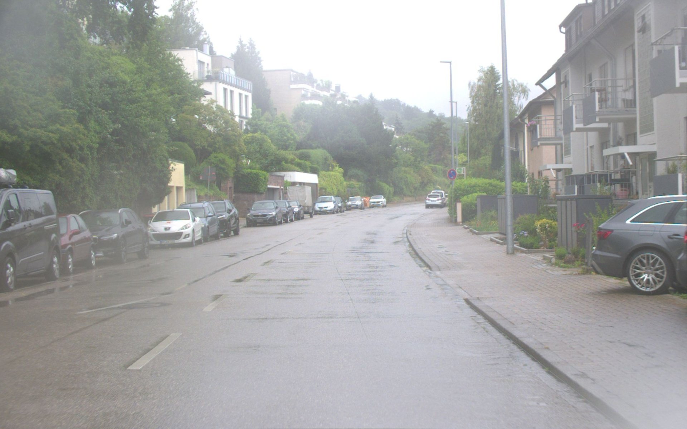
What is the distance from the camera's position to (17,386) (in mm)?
11048

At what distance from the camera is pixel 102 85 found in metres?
42.0

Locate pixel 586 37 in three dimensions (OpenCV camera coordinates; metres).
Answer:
(10.71, -7.49, 53.54)

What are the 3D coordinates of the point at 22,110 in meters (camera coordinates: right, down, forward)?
(-8.74, -2.72, 33.63)

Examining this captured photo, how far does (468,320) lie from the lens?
17220mm

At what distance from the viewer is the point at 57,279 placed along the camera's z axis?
2552 cm

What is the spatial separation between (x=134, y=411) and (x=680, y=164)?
1001 inches

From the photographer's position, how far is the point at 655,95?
33.9m

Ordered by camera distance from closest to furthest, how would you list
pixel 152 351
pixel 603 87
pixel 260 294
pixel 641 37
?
pixel 152 351 → pixel 260 294 → pixel 641 37 → pixel 603 87

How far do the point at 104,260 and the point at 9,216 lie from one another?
9.13 m

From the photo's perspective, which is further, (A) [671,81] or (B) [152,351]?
(A) [671,81]

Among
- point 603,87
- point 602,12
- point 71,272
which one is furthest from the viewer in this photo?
point 602,12

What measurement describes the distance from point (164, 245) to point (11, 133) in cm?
1095

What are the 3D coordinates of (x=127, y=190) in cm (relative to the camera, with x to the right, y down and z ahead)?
(-874, -82, 5021)

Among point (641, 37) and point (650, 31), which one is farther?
point (641, 37)

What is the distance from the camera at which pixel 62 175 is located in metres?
35.1

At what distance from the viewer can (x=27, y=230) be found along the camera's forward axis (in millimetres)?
22661

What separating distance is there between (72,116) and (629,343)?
2470 centimetres

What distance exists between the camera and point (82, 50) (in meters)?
47.7

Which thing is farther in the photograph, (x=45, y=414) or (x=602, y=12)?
(x=602, y=12)

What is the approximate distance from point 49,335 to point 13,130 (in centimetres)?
1931

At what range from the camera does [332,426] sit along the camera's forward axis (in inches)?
346

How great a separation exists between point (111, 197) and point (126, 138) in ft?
7.83
